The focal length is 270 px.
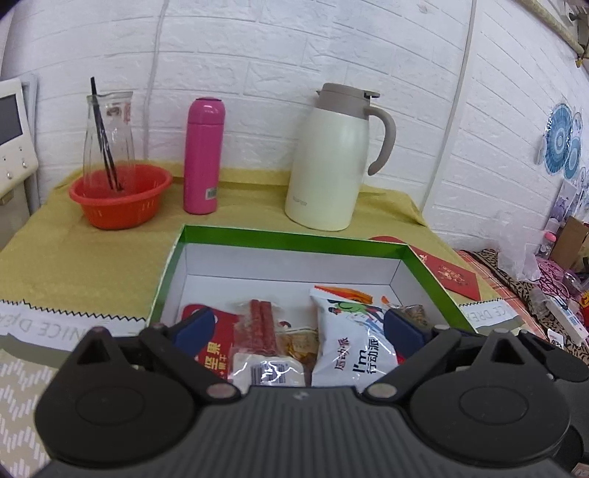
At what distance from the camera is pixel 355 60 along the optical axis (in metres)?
0.45

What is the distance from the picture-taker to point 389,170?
23.83 inches

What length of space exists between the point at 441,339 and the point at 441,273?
0.41 metres

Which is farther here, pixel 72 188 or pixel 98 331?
pixel 72 188

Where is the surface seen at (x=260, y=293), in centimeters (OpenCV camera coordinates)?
(-5.0, 5.7, 31.3)

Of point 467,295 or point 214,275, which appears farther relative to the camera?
point 467,295

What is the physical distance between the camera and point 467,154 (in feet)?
2.06

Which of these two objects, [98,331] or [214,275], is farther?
[214,275]

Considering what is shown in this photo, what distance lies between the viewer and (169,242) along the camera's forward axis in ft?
1.18

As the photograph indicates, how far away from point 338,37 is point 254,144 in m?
0.28

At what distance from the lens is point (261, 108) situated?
471 mm

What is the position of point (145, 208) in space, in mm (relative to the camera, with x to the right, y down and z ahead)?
(-241, -55, 368)

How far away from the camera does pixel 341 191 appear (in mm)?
467

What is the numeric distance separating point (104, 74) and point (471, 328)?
686 mm

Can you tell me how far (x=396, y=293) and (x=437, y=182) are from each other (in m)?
0.43

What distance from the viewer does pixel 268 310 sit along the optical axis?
25.7 centimetres

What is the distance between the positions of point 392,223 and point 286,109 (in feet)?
1.10

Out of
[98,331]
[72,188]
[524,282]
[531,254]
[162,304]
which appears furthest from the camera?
[531,254]

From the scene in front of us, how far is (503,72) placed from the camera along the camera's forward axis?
1.665 ft

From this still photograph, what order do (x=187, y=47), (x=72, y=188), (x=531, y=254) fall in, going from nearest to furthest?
(x=72, y=188) → (x=187, y=47) → (x=531, y=254)

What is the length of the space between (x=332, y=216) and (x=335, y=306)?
0.895ft

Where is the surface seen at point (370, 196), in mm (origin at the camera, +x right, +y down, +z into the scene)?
(152, -109, 603)

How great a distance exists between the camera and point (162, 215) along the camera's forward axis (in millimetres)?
421
